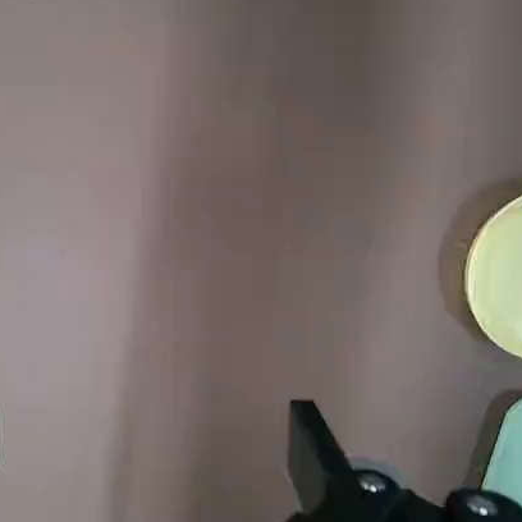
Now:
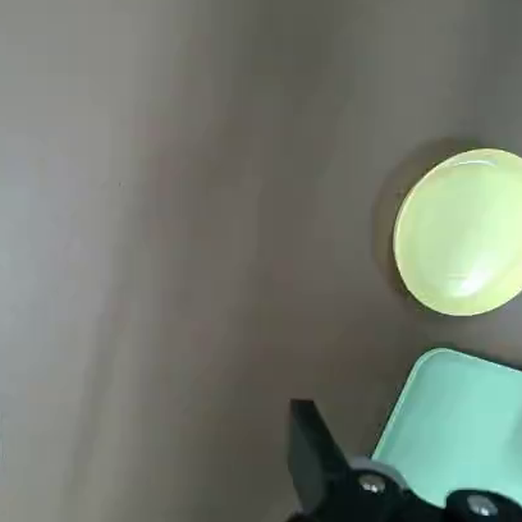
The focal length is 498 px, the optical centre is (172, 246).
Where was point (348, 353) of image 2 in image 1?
[428, 405]
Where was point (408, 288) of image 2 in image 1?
[487, 334]
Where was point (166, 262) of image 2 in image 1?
[234, 323]
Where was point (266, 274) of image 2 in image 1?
[335, 328]
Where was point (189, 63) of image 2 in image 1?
[243, 130]
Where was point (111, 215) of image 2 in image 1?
[177, 280]
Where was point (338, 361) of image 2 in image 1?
[418, 414]
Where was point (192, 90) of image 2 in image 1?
[248, 155]
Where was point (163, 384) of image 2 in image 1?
[238, 445]
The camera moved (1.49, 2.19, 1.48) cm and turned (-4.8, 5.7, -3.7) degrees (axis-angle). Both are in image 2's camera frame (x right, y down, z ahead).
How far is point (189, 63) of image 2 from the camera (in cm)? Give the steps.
Same point in image 1: (243, 130)
Lens distortion: small
Corrected for the turn = (243, 130) rotated by (4.8, -5.7, 3.7) degrees = (203, 90)
Disparity in y = 90 − 63 = 27 px
Pixels from centre = 90 − 246 = -156 px
Depth = (focal length × move down − pixels from centre × move ahead) / disparity = (498 × 2.19 − (-156) × 1.48) / 27 = (1090.62 − (-230.88)) / 27 = 1321.5 / 27 = 48.9 cm
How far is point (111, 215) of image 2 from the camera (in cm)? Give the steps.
Same point in image 1: (177, 280)
Lens distortion: small
Corrected for the turn = (177, 280) rotated by (4.8, -5.7, 3.7) degrees = (127, 237)
Disparity in y = 237 − 215 = 22 px
Pixels from centre = 237 − 246 = -9 px
Depth = (focal length × move down − pixels from centre × move ahead) / disparity = (498 × 2.19 − (-9) × 1.48) / 22 = (1090.62 − (-13.32)) / 22 = 1103.94 / 22 = 50.2 cm
